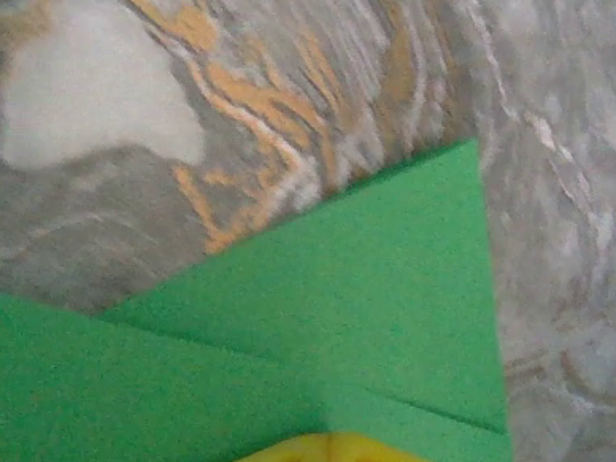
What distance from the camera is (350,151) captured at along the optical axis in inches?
3.38

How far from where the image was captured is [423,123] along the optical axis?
0.09 metres

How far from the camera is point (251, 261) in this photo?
78mm

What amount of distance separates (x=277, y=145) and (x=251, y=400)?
33 mm

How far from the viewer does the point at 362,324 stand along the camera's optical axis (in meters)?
0.09

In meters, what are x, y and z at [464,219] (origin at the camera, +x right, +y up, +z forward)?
(0.024, 0.002, 0.097)

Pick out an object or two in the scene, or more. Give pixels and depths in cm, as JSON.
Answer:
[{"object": "green paper", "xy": [324, 315], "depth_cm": 8.4}]

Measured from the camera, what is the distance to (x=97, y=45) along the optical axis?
2.53 inches

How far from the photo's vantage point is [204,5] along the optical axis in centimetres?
7.0

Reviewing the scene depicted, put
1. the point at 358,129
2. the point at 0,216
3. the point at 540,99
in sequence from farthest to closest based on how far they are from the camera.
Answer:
the point at 540,99 > the point at 358,129 > the point at 0,216

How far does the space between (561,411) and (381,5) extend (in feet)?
0.32

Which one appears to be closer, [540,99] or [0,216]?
[0,216]

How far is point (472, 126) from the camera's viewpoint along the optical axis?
9.9cm

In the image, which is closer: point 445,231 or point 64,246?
point 64,246

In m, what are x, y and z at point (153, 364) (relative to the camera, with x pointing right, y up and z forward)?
(-0.018, -0.015, 0.071)

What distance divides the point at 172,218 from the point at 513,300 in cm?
7.0

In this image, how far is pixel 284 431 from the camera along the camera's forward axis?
0.273ft

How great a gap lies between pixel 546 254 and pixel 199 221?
7.3 cm
